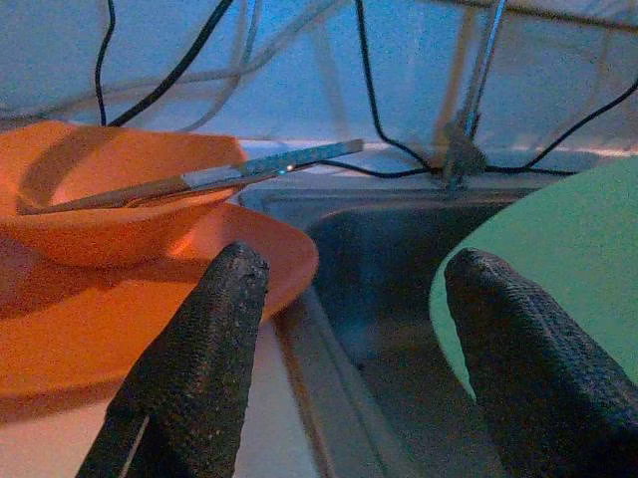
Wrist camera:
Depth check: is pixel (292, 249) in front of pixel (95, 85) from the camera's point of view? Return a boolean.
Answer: True
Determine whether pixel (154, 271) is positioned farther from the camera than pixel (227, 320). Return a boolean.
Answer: True
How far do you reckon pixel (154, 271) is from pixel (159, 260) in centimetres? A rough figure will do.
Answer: 1
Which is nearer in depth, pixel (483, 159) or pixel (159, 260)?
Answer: pixel (159, 260)
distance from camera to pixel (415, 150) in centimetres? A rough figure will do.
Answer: 48
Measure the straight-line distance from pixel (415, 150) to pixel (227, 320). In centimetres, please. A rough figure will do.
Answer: 44
